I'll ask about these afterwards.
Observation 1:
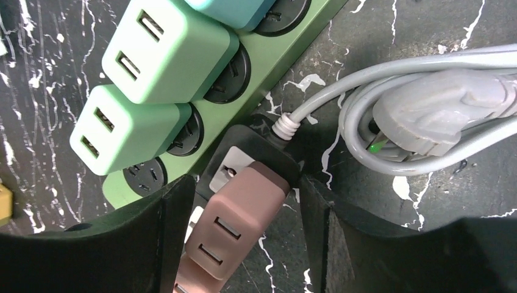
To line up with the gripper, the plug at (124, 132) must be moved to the right in this image.
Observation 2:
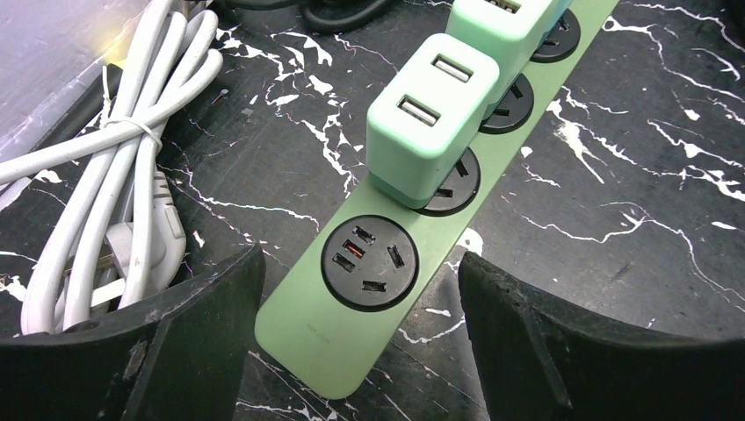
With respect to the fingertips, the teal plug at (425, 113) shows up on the right side of the frame.
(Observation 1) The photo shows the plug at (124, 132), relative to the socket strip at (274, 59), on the left.
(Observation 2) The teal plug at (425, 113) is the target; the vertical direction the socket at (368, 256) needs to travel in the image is up.
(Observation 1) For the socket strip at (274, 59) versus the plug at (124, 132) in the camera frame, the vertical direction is up.
